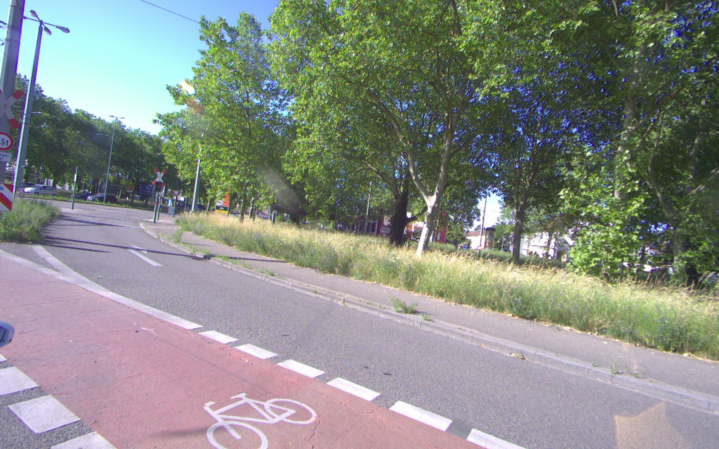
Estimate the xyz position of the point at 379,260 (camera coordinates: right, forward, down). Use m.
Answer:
(0.55, 11.23, 0.78)

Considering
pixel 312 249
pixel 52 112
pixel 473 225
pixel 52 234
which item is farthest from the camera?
pixel 52 112

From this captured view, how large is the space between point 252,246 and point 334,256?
4.84 m

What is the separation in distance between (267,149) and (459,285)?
1976 centimetres

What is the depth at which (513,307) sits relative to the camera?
8.34m

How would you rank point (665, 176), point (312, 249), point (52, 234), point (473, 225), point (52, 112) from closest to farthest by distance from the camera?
1. point (312, 249)
2. point (52, 234)
3. point (665, 176)
4. point (473, 225)
5. point (52, 112)

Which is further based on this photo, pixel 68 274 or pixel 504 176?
pixel 504 176

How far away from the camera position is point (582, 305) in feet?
25.6

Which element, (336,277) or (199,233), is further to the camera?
(199,233)

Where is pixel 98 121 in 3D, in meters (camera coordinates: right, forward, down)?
(-54.32, 76.50, -22.53)

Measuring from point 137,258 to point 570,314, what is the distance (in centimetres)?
1141

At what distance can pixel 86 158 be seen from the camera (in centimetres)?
6814

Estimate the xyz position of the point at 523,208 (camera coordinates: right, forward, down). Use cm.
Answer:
(1262, 2873, -192)

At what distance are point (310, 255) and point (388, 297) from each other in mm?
4344

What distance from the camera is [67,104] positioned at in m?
70.6

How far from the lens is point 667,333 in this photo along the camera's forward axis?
21.7ft

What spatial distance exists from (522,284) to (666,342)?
2.82 meters

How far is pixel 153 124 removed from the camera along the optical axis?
75.9ft

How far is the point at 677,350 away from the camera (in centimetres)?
658

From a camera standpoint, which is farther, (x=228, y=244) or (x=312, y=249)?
(x=228, y=244)

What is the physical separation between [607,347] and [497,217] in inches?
1813

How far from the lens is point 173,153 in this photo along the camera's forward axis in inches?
1619

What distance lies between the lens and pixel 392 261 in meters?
10.4
